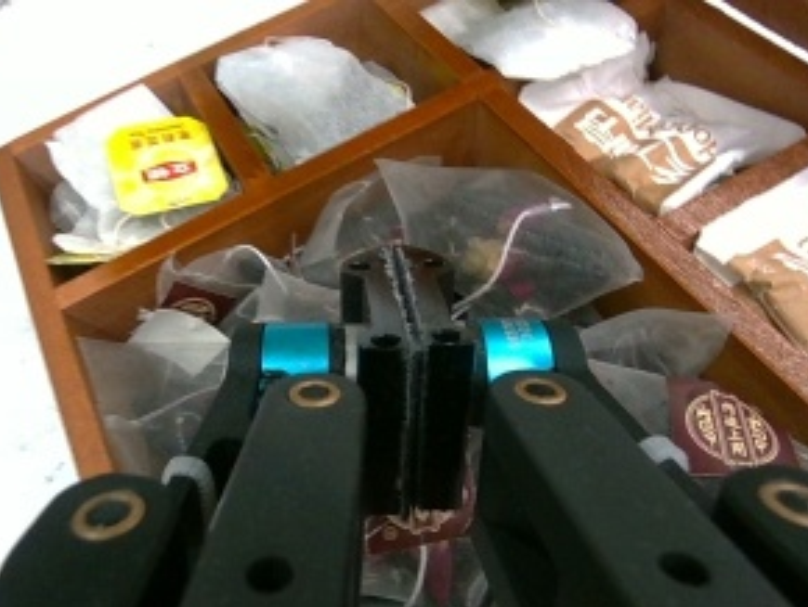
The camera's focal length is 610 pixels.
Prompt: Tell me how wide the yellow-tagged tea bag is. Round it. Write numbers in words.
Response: three centimetres

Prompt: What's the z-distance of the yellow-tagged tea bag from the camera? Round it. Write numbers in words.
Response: sixteen centimetres

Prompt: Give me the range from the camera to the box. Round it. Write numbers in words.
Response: sixteen centimetres

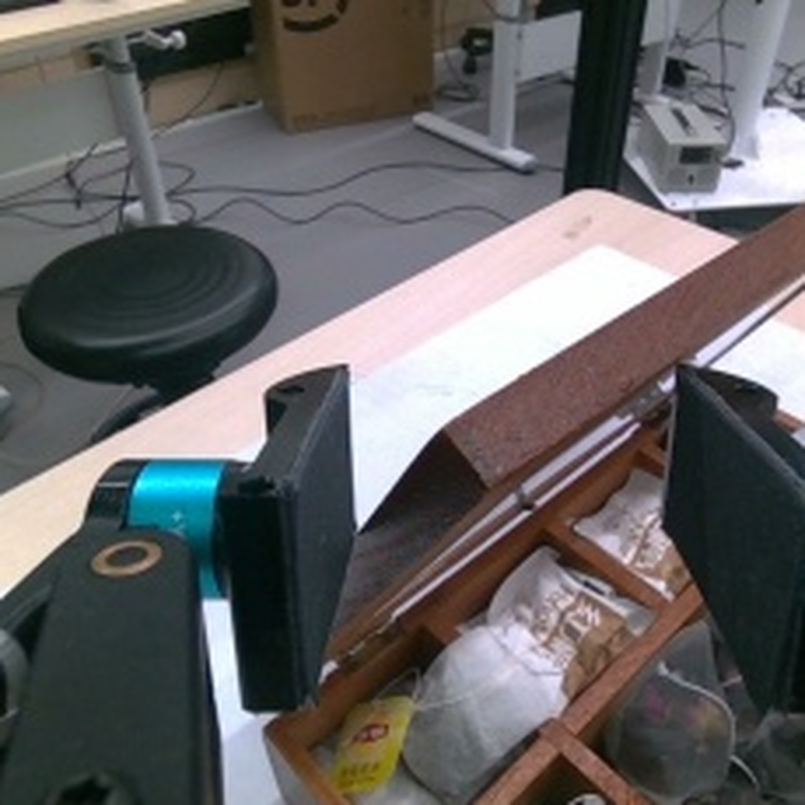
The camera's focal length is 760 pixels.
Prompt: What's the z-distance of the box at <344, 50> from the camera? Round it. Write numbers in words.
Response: two hundred thirty-three centimetres

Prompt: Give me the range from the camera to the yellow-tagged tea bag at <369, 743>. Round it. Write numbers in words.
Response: twenty-four centimetres

